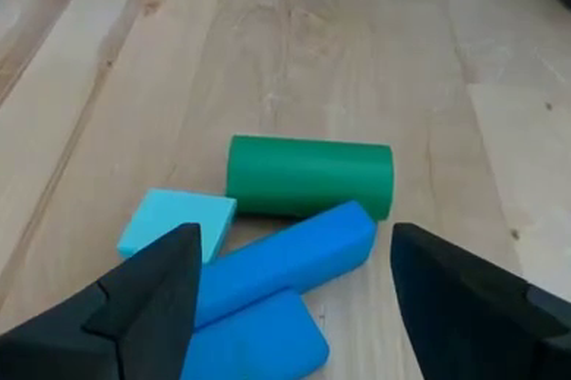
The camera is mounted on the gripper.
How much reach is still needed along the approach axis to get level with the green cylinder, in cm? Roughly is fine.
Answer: 6 centimetres
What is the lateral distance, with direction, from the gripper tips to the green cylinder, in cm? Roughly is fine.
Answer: Right 1 centimetre
